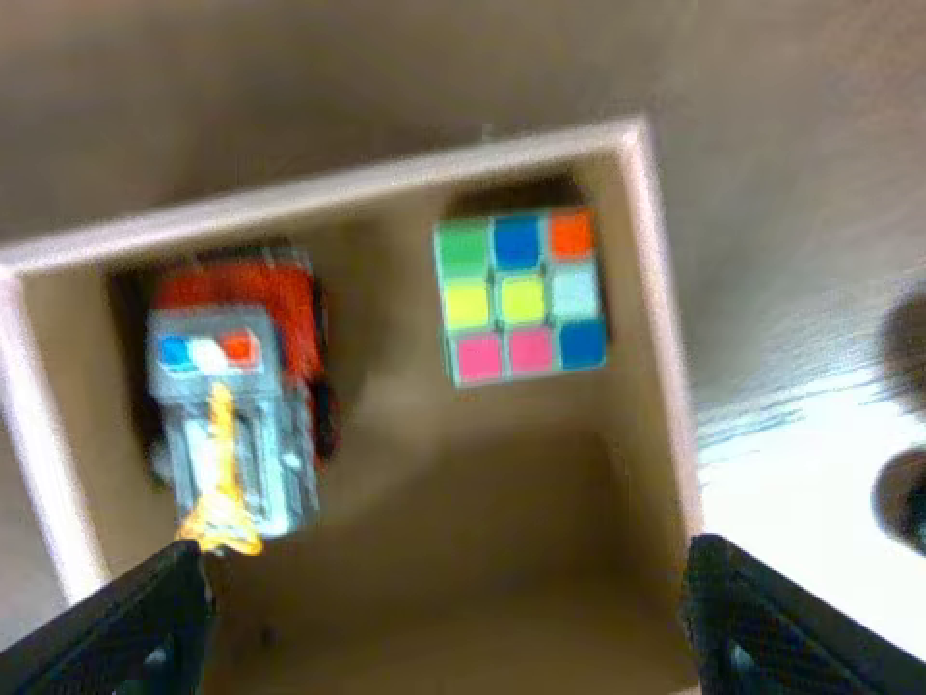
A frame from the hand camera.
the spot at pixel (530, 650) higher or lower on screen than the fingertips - Lower.
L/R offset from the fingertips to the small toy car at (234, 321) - Left: 7 centimeters.
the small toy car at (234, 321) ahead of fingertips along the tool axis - 12 centimeters.
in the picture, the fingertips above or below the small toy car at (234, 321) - Below.
